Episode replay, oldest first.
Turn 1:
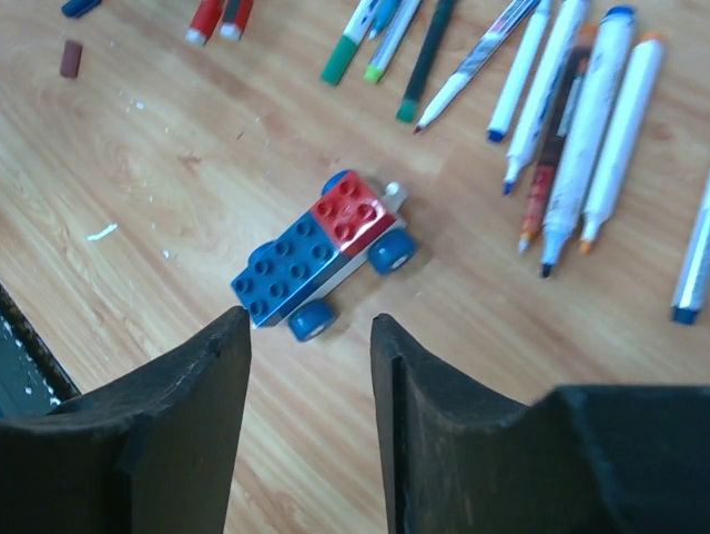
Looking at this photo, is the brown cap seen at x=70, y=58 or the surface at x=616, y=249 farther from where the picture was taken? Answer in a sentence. Comparing the brown cap seen at x=70, y=58 with the surface at x=616, y=249, the object at greater depth is the brown cap seen at x=70, y=58.
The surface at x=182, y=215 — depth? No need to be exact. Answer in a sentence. Measured from the camera, the surface at x=182, y=215 is 0.35 meters away.
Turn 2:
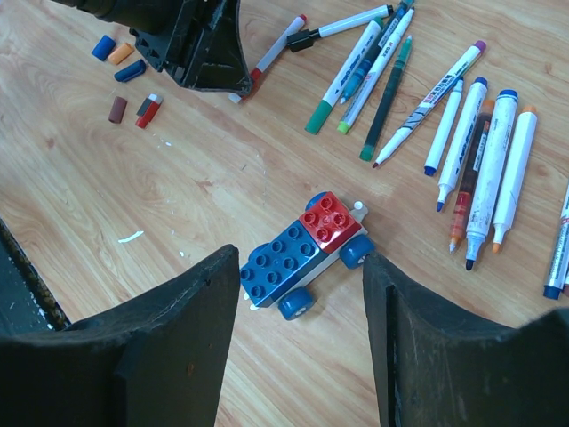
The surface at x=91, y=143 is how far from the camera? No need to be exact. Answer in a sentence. From the viewpoint of this photo, the surface at x=91, y=143 is 0.48 meters away.
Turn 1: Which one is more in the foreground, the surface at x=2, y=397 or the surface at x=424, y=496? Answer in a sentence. The surface at x=2, y=397 and the surface at x=424, y=496 differ in depth, and the closer of them is the surface at x=424, y=496.
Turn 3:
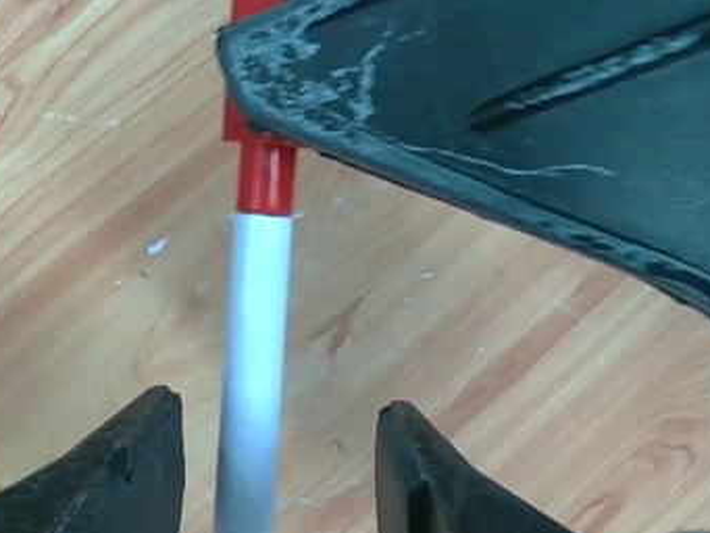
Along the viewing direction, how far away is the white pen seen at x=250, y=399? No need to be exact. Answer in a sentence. The camera is separated from the white pen seen at x=250, y=399 by 0.14 meters.
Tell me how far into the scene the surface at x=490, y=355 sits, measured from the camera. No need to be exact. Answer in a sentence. The distance between the lens and the surface at x=490, y=355 is 0.34 meters.
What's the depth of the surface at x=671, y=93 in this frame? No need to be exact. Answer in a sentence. The distance between the lens and the surface at x=671, y=93 is 0.11 meters.
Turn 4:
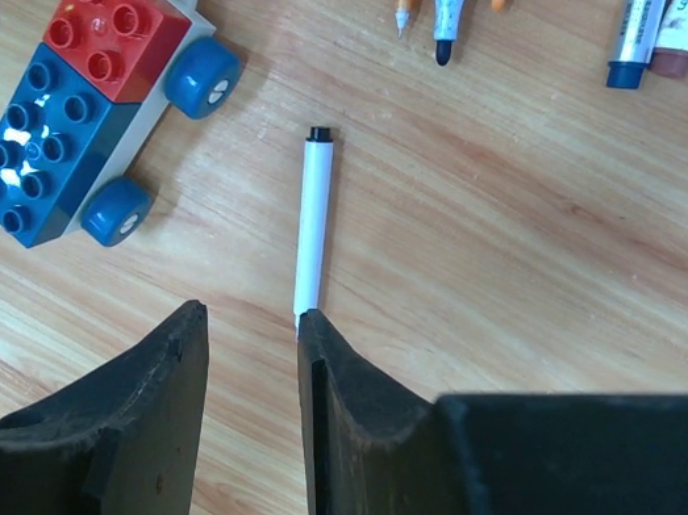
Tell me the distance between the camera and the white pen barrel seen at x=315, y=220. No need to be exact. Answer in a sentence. The camera depth at the white pen barrel seen at x=315, y=220 is 0.20 meters.
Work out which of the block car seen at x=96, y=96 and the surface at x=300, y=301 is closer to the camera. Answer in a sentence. Out of the block car seen at x=96, y=96 and the surface at x=300, y=301, closest to the camera is the block car seen at x=96, y=96.
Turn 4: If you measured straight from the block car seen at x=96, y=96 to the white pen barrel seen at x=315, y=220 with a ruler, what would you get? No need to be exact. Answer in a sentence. The actual distance between the block car seen at x=96, y=96 and the white pen barrel seen at x=315, y=220 is close to 0.08 meters.
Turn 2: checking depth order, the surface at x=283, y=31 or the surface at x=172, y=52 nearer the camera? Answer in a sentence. Of the surface at x=172, y=52 and the surface at x=283, y=31, the one nearer the lens is the surface at x=172, y=52.
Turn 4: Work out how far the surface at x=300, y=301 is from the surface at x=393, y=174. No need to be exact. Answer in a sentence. The Euclidean distance from the surface at x=300, y=301 to the surface at x=393, y=174 measures 0.06 meters.
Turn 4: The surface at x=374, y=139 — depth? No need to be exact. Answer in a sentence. The distance from the camera to the surface at x=374, y=139 is 0.20 meters.
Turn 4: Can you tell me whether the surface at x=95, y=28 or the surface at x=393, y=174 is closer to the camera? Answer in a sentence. Of the two, the surface at x=95, y=28 and the surface at x=393, y=174, the one nearest the camera is the surface at x=95, y=28.
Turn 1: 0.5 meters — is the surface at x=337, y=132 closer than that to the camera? yes
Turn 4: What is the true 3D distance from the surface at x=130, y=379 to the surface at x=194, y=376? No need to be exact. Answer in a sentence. Between the surface at x=130, y=379 and the surface at x=194, y=376, the distance is 0.04 meters.
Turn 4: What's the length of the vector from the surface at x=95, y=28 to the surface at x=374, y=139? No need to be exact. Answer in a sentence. As the crow flies, the surface at x=95, y=28 to the surface at x=374, y=139 is 0.10 meters.
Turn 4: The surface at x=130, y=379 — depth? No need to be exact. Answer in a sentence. The estimated depth of the surface at x=130, y=379 from the camera is 0.09 meters.
